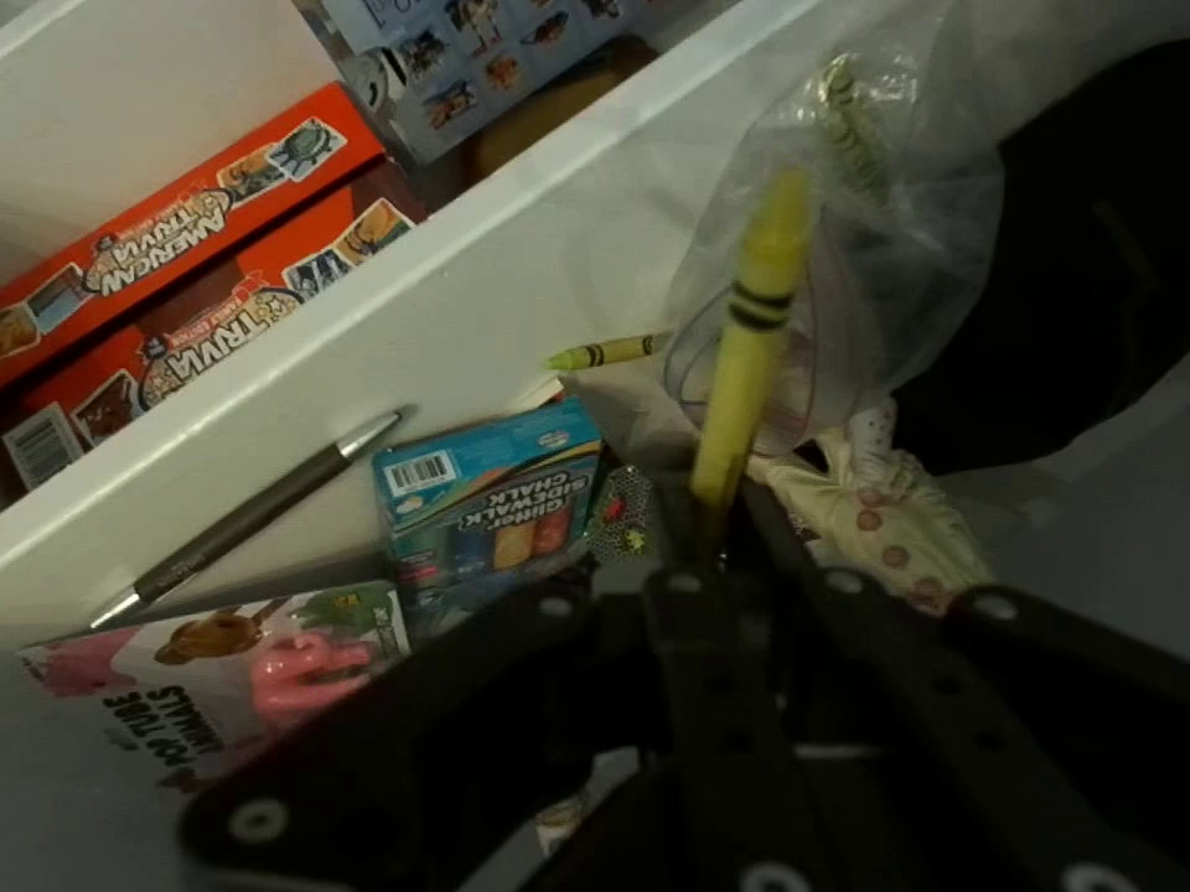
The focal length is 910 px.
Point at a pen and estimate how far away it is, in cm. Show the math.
Position in the image: (251, 520)
Endpoints: (94, 629), (408, 405)
Size in pixels = √((408 − 94)² + (629 − 405)²) = 386 px
Physical size ≈ 14.1 cm
Distance = focal length × physical size ÷ size in pixels = 910 × 14.1 ÷ 386 = 33.2 cm
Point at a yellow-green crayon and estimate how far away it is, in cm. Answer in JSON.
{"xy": [604, 353], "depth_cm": 36.0}
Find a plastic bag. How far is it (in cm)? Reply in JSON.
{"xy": [895, 236], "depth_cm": 32.7}
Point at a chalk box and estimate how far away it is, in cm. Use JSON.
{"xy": [492, 496], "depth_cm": 35.2}
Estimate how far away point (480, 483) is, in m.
0.343
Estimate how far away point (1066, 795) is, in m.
0.079
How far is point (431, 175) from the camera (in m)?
0.561
